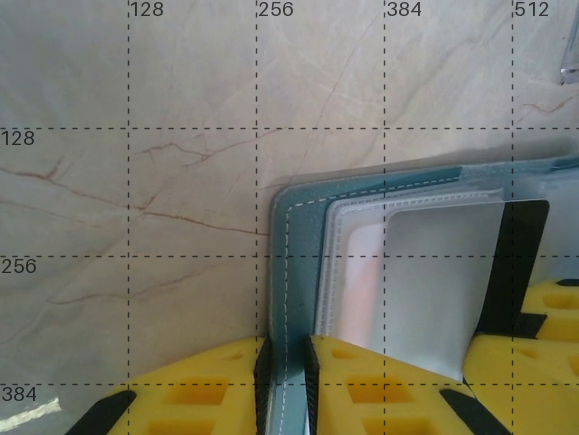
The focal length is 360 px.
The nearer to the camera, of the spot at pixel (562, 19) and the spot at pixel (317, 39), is the spot at pixel (317, 39).
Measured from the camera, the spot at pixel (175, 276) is 7.0cm away.
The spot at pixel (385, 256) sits 9.3cm from the camera.
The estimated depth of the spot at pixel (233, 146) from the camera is 6.6cm.
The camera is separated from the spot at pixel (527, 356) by 9.6cm.
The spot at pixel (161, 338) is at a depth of 7.4cm.
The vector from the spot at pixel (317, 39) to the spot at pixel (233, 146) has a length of 2.5cm.
